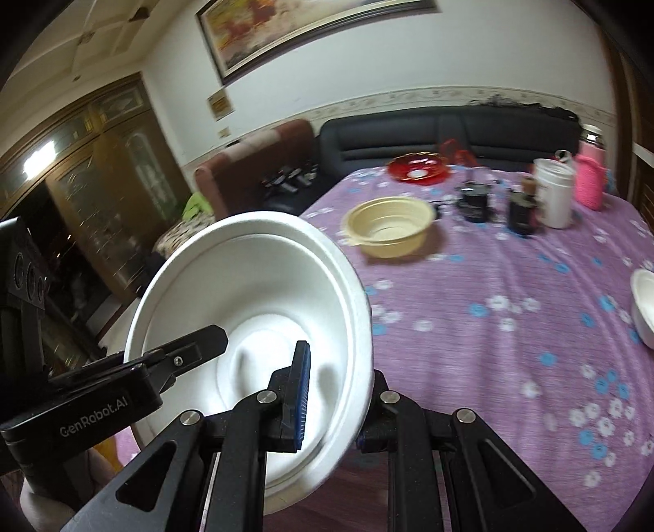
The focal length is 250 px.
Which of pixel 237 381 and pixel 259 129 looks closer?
pixel 237 381

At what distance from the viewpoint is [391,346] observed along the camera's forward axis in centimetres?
26.0

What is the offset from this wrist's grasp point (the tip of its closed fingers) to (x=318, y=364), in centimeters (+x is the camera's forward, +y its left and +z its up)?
(0.2, 0.4, -0.8)

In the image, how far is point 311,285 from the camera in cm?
13.5

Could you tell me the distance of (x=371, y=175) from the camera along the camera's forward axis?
65.4 centimetres

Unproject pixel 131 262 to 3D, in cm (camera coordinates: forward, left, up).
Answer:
(237.3, 229.9, 24.0)

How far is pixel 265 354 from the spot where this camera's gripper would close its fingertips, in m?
0.043

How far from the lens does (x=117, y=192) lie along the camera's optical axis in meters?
2.062

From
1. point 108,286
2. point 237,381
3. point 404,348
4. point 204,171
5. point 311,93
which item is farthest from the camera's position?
point 108,286

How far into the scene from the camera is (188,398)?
0.137m

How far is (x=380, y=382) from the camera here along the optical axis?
0.085 metres

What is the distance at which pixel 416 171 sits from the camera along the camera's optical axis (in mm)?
594

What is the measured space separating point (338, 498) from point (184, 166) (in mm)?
3579

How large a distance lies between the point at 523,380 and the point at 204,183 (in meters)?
1.469

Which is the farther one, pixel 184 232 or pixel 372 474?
pixel 184 232

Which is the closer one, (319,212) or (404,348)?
(404,348)

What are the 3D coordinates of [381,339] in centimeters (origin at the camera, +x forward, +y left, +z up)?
(27.0, -6.6, -6.4)

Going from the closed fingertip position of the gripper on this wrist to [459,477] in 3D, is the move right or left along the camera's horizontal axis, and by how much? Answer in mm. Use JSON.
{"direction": "right", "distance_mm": 37}

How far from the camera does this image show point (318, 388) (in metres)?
0.124

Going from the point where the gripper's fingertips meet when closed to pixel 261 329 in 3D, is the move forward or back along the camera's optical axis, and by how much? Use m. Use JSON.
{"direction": "forward", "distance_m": 0.029}

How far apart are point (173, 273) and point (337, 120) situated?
5.698 ft

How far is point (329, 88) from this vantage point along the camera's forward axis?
142.5 centimetres

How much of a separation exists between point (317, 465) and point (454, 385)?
0.193 metres

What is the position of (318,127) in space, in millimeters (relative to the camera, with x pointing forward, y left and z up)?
(1705, 32, 1211)

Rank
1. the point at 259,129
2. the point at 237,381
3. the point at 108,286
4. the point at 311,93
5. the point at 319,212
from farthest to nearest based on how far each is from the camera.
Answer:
the point at 108,286
the point at 259,129
the point at 311,93
the point at 319,212
the point at 237,381

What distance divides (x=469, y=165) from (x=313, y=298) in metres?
0.877

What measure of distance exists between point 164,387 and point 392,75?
1.843 m
